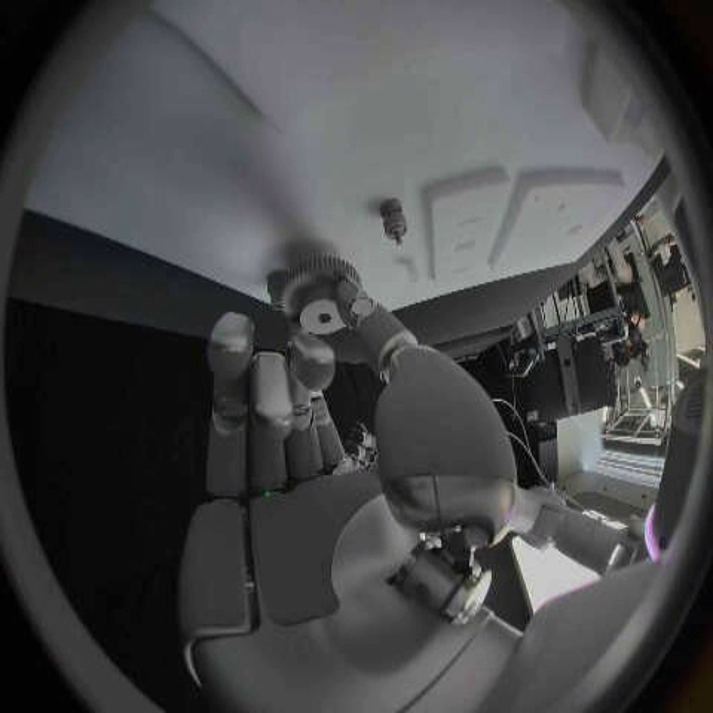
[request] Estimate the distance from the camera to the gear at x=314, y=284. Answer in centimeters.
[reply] 12.3cm
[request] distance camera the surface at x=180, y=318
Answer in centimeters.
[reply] 18.3cm
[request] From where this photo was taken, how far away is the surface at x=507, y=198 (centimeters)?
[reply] 8.9cm
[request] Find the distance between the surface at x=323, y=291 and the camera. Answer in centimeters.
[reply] 12.4cm
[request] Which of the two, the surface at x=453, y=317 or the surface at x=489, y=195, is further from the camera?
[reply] The surface at x=453, y=317
